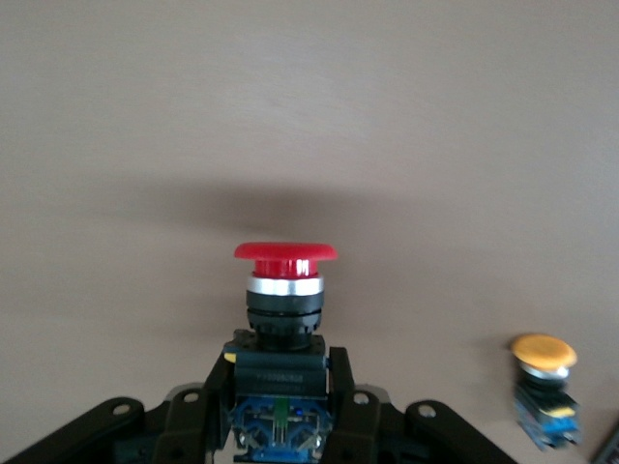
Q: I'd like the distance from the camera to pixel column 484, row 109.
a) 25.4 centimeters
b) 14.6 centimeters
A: a
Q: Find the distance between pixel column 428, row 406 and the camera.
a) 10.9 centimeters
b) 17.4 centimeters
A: a
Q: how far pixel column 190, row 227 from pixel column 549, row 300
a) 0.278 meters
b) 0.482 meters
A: a
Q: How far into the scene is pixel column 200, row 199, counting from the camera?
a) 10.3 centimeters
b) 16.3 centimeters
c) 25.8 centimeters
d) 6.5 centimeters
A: c
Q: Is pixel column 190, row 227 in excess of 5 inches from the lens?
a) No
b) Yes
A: b
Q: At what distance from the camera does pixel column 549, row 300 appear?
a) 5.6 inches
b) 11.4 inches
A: b
